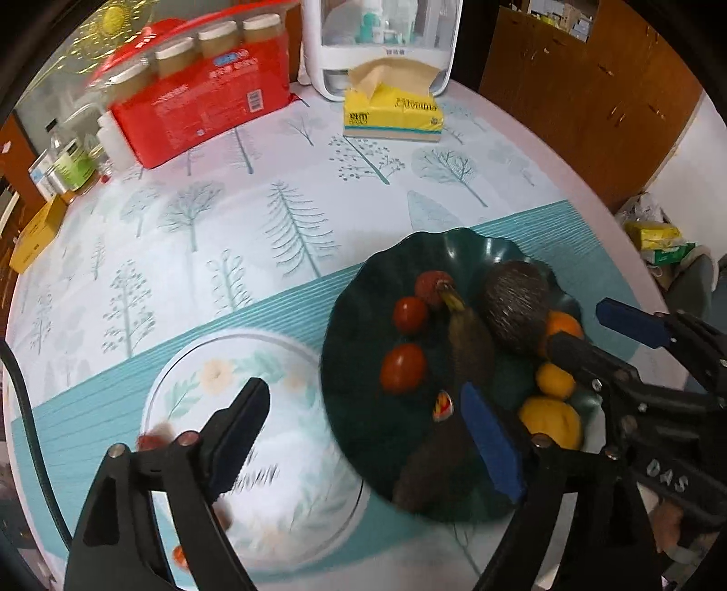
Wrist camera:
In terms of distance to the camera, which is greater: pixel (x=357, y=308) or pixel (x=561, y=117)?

That's pixel (x=561, y=117).

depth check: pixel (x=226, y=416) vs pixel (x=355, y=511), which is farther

Pixel (x=355, y=511) is the farther one.

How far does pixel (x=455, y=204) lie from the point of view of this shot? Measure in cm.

It's about 28.3 cm away.

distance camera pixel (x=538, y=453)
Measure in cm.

Pixel (x=538, y=453) sits about 6.5 cm away.

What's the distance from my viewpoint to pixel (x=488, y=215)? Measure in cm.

About 27.9 cm from the camera.

